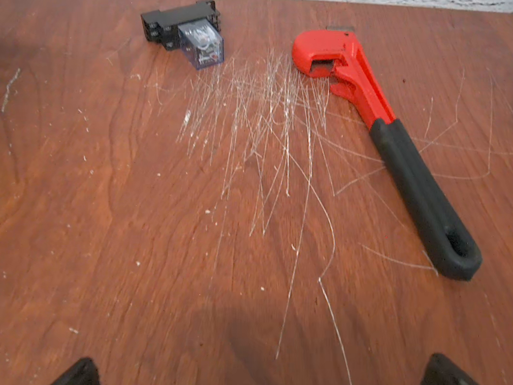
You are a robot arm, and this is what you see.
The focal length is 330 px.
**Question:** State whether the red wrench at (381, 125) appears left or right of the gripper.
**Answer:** right

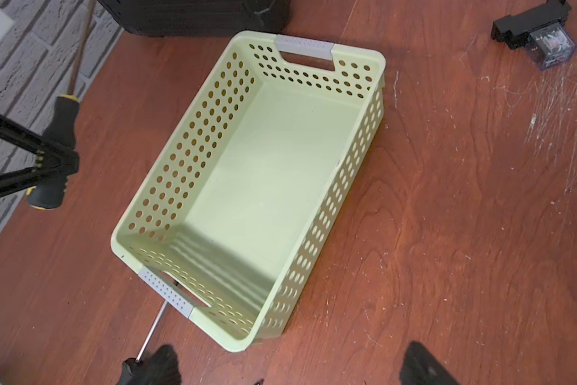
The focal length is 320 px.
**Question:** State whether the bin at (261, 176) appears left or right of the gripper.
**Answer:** left

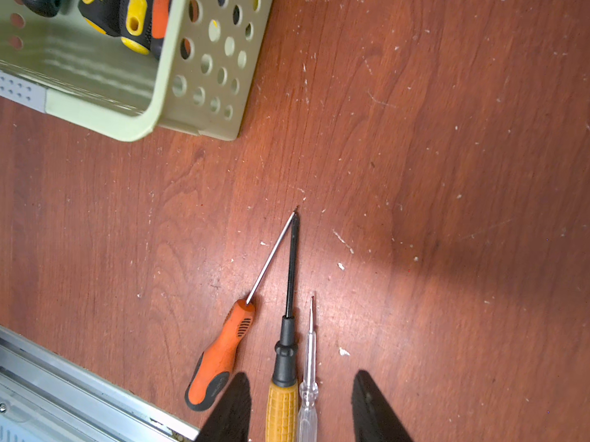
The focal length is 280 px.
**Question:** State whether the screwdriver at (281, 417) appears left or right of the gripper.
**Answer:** left

